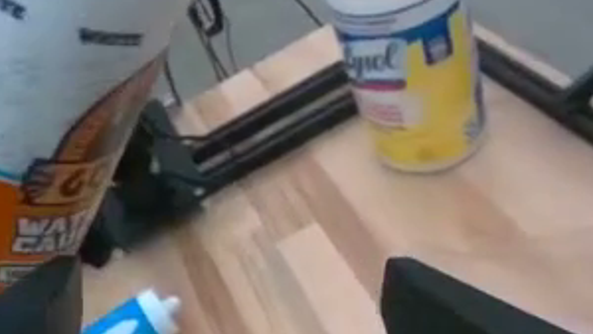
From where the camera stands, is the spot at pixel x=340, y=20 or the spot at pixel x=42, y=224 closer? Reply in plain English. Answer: The spot at pixel x=42, y=224 is nearer.
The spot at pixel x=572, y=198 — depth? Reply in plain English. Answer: Somewhere near 56.4 cm.
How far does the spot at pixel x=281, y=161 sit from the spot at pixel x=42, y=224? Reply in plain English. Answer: Around 55.6 cm.
